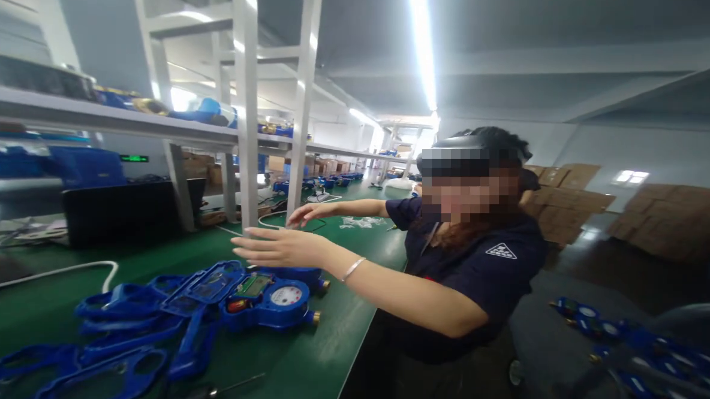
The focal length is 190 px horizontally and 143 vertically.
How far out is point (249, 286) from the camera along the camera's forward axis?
0.362m

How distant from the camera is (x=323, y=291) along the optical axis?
468 millimetres

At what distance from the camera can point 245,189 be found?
523 mm

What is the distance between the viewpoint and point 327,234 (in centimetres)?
83.4

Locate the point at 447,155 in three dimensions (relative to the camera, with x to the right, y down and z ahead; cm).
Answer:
(21.9, -13.8, 44.8)

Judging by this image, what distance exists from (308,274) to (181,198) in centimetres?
61.1

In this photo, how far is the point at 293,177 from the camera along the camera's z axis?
0.632 meters

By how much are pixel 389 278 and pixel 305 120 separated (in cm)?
58.6

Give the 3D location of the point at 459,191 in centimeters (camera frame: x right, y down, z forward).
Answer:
(24.1, -2.6, 43.5)

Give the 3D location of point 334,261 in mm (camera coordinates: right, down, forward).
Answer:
(-34, 135, 308)

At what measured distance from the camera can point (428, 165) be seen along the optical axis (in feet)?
1.565

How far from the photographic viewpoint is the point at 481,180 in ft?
1.347

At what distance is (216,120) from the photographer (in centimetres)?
49.3

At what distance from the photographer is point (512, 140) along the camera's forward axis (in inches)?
15.40

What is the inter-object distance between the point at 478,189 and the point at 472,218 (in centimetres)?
8.6
